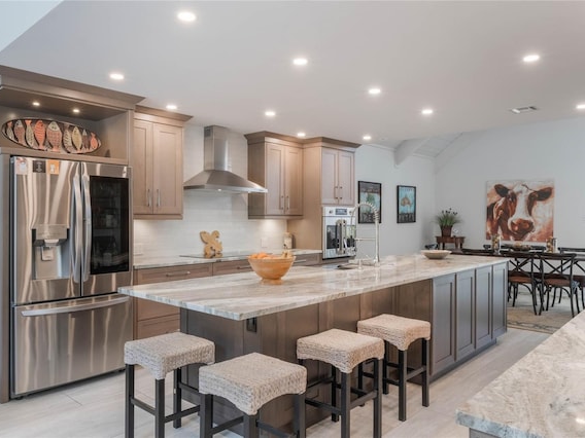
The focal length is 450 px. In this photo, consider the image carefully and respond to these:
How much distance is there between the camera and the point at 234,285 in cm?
283

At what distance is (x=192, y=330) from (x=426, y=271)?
182 centimetres

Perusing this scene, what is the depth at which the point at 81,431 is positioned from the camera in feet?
9.17

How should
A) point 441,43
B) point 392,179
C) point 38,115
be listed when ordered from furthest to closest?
1. point 392,179
2. point 38,115
3. point 441,43

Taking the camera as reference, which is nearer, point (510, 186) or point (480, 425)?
point (480, 425)

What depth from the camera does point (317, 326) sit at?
114 inches

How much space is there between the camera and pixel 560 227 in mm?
8237

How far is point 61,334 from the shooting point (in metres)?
3.46

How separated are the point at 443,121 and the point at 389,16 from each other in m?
2.96

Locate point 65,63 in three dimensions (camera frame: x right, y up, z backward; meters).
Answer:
(-1.59, 1.09, -3.11)

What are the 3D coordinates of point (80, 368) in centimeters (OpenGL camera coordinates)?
(-169, -120, -356)

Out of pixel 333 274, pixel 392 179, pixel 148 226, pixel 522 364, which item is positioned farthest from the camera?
pixel 392 179

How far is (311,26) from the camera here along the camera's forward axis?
2579mm

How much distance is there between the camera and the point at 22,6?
2694 millimetres

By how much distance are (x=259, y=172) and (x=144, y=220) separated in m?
1.66

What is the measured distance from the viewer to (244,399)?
196 centimetres

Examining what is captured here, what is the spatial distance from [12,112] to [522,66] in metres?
4.10

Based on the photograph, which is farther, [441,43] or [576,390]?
[441,43]

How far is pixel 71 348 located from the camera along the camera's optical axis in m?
3.51

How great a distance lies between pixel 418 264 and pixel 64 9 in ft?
10.7

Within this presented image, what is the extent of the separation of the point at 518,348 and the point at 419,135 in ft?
9.44

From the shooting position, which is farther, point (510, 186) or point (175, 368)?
point (510, 186)

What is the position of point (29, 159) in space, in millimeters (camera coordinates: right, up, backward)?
(-1969, 443, -3332)
